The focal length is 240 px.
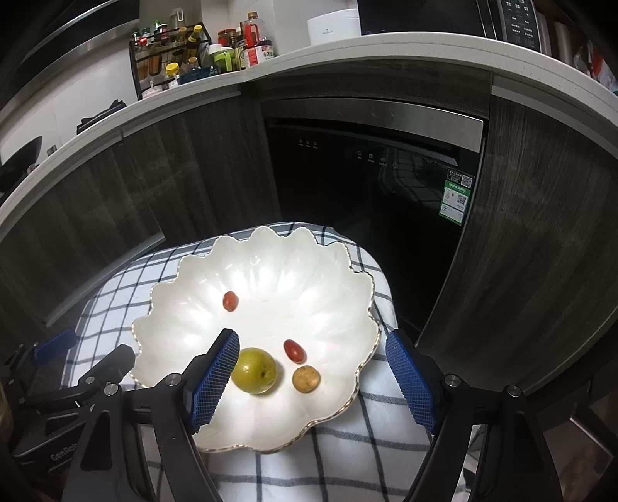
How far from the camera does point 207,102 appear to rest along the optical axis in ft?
1.64

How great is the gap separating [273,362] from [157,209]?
59.9 centimetres

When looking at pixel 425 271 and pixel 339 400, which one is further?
pixel 425 271

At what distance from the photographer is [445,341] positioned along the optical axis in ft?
1.59

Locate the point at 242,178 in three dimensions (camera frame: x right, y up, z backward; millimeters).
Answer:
(-224, 280, -712)

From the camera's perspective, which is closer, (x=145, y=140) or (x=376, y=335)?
(x=376, y=335)

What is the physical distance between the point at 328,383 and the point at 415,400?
0.15 m

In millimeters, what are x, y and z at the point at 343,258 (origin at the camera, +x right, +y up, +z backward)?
(36, 8, -272)

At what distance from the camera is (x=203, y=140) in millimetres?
559

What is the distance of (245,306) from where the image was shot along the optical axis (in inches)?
12.35

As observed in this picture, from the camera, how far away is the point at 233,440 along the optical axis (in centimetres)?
15.1

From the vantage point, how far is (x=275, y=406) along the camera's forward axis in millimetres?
207

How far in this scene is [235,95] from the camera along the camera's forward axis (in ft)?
1.77

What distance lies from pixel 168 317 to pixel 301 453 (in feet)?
0.77

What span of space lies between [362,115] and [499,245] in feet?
1.04

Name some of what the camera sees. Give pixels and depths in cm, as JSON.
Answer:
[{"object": "small brown fruit", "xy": [305, 379], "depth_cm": 20.7}, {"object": "green fruit", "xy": [254, 369], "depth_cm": 20.0}, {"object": "white bowl", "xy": [270, 270], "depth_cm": 33.2}]

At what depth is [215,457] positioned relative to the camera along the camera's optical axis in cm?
17.1

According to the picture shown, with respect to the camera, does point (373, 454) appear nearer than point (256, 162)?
Yes
